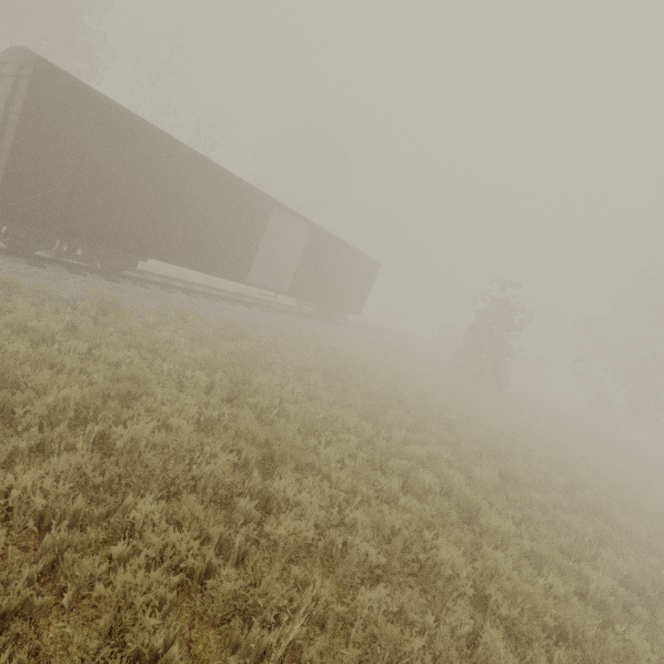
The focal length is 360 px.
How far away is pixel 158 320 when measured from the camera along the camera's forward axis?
10.5 m

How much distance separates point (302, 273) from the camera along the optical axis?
1747 cm

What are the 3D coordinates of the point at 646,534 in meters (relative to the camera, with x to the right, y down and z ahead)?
(7.94, 5.10, 9.07)

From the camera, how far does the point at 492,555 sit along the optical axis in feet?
18.1

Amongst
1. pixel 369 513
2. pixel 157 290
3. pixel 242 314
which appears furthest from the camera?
pixel 242 314

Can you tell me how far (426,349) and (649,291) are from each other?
17.8 metres

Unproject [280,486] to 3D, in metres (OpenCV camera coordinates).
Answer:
(-0.75, 2.24, 5.22)

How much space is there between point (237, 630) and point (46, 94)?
35.9 ft

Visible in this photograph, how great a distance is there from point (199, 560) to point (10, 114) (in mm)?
10822

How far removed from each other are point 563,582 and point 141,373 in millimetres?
8372

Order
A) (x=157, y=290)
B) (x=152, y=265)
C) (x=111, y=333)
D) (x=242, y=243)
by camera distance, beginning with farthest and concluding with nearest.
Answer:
(x=152, y=265)
(x=242, y=243)
(x=157, y=290)
(x=111, y=333)

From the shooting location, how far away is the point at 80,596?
3.15m

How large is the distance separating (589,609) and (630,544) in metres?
3.94

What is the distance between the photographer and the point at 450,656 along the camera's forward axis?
3.59 metres

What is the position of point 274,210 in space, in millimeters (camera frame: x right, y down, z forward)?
(-2946, -6273, 18133)

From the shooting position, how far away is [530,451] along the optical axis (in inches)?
522

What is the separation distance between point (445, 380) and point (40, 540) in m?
19.1

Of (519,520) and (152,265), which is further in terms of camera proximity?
(152,265)

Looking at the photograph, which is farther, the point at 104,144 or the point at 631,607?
the point at 104,144

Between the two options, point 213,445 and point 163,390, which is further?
point 163,390

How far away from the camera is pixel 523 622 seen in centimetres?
456

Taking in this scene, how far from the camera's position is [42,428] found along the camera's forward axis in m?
5.08
